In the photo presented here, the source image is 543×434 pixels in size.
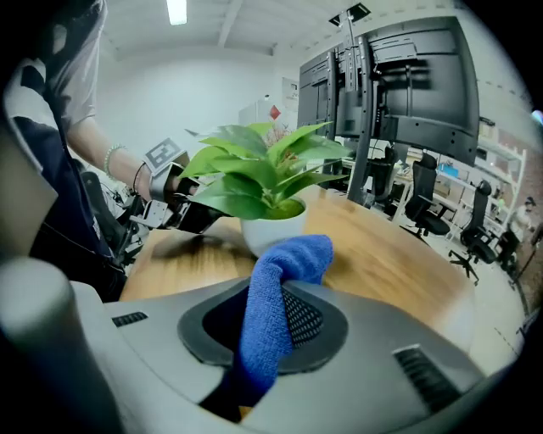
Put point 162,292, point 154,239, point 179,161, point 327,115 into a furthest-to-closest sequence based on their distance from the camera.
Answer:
point 327,115 → point 154,239 → point 179,161 → point 162,292

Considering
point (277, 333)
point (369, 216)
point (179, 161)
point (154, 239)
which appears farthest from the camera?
point (369, 216)

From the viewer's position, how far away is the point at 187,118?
1.420 metres

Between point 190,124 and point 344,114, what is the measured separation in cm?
200.1

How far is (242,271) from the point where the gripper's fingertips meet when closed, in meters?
0.081

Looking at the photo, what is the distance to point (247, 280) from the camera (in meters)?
0.096

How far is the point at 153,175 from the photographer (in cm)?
14.8

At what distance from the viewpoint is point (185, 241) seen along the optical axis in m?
0.232

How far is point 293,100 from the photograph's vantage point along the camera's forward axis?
176.0 cm

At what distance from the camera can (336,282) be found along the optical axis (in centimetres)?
15.6

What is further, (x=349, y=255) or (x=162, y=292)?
(x=349, y=255)

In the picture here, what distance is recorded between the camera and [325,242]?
0.125m

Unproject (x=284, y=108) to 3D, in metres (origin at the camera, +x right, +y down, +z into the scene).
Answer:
(0.211, -1.473, 1.451)

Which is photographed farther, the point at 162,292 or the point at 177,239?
the point at 177,239

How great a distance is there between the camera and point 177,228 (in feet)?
0.680

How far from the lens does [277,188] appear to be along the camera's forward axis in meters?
0.148

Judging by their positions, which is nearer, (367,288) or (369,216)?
(367,288)

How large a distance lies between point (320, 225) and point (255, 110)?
1710mm

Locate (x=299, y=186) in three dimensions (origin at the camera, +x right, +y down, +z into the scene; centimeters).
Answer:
(3.6, -3.6, 14.9)

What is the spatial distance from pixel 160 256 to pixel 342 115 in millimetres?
959

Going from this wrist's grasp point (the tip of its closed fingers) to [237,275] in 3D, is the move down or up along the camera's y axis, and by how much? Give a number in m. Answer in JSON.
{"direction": "down", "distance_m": 0.032}

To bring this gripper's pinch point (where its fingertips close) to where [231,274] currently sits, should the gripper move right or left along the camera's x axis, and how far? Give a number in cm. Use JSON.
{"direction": "left", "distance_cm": 4.8}

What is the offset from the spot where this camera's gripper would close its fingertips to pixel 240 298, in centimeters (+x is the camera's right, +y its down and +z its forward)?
(-1.3, 0.4, -2.8)

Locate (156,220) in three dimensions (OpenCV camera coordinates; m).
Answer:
(-0.175, 0.007, 0.162)

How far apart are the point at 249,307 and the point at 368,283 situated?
0.177 m

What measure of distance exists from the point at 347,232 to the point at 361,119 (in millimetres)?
526

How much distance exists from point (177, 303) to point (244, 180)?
130mm
